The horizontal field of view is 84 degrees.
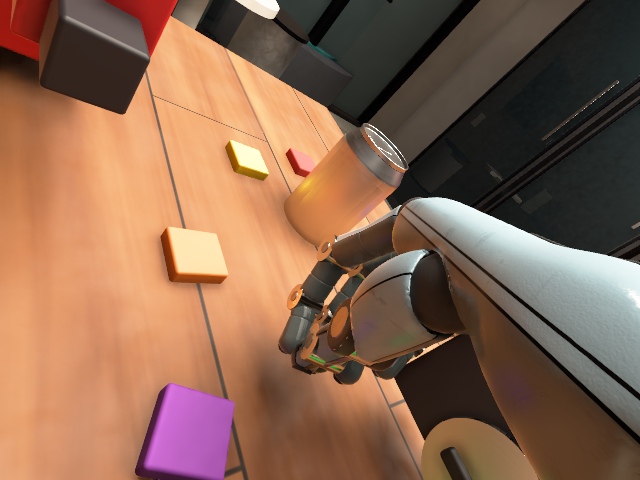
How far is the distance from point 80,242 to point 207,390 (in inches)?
3.98

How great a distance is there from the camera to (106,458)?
0.14 m

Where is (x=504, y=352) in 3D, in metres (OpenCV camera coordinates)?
(0.034, 0.021, 0.067)

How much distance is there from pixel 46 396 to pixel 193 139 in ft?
0.75

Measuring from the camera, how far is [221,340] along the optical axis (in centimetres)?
20.4

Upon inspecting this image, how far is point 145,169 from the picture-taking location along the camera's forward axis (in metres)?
0.25

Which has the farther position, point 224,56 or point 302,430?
point 224,56

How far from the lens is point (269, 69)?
230.0 cm

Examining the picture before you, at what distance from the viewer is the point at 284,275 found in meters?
0.28

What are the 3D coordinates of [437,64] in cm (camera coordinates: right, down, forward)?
(133.0, -198.6, 402.6)

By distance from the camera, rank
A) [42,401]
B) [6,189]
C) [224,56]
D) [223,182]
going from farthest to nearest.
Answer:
[224,56], [223,182], [6,189], [42,401]

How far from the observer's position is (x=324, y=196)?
0.31m

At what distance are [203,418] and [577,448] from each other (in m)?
0.15

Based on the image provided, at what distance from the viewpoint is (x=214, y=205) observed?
10.81 inches

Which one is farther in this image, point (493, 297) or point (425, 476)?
point (425, 476)

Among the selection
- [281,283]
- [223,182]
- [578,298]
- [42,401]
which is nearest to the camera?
[578,298]

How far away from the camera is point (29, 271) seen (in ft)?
0.53

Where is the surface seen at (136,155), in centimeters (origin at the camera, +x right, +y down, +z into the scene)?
(-13.0, -6.0, 25.2)

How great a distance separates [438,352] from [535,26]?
15.338 feet

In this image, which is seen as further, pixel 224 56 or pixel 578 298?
pixel 224 56

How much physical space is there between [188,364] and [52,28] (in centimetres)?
15.0

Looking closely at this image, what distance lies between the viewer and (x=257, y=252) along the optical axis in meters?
0.27

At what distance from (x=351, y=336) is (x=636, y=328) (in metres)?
0.09
